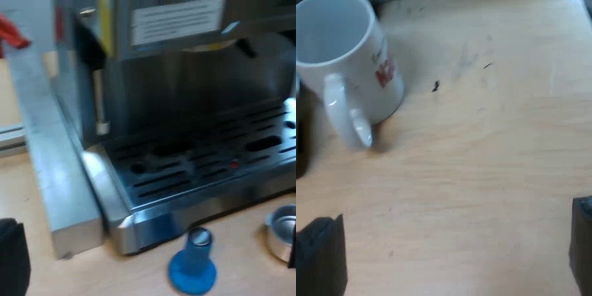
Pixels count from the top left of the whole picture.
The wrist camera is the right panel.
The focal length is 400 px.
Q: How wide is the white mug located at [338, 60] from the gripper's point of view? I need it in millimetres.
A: 74
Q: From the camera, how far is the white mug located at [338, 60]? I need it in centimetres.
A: 29.8
